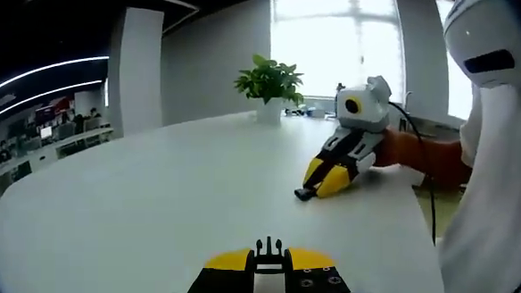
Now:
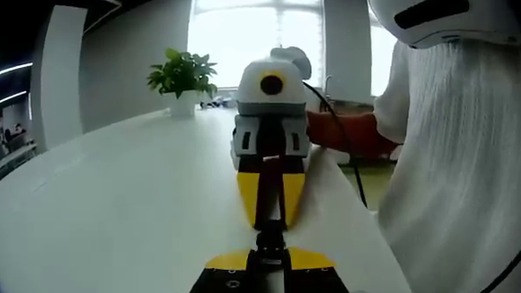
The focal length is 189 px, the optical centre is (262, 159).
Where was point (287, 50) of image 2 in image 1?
[375, 75]
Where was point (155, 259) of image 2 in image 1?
[251, 241]
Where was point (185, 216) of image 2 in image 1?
[279, 211]
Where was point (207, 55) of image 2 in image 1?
[294, 65]
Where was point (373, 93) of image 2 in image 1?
[450, 112]
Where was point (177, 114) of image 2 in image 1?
[263, 119]
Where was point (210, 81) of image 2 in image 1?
[296, 90]
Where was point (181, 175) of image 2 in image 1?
[274, 176]
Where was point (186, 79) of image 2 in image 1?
[274, 86]
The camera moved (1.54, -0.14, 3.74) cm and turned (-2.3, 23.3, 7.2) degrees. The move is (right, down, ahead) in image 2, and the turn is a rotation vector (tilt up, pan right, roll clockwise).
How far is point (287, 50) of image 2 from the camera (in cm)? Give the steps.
Same point in image 1: (375, 75)
Lens distortion: too large to triangulate
Depth ~ 20.4 cm
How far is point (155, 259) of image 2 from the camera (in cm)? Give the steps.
Same point in image 1: (251, 241)
Lens distortion: too large to triangulate
Depth ~ 10.7 cm
